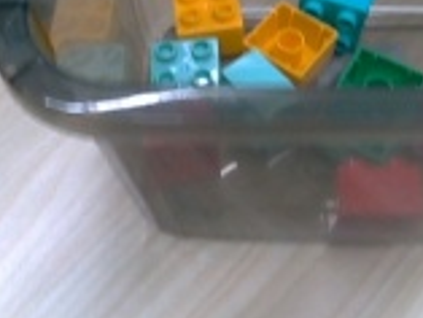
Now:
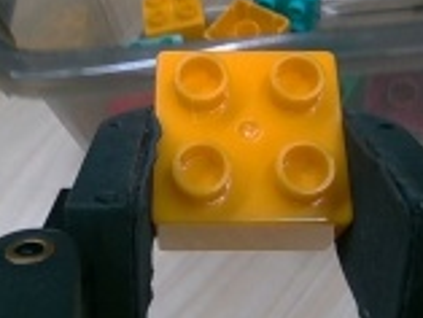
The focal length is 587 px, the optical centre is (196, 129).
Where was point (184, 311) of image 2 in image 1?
out of view
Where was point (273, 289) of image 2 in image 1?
out of view
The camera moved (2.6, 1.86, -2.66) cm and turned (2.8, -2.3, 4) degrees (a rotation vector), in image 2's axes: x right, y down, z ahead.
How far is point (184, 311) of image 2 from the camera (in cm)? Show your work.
Match in image 1: out of view, so can't triangulate
Depth ≈ 24.8 cm
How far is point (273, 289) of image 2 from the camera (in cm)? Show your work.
Match in image 1: out of view, so can't triangulate
Depth ≈ 24.8 cm
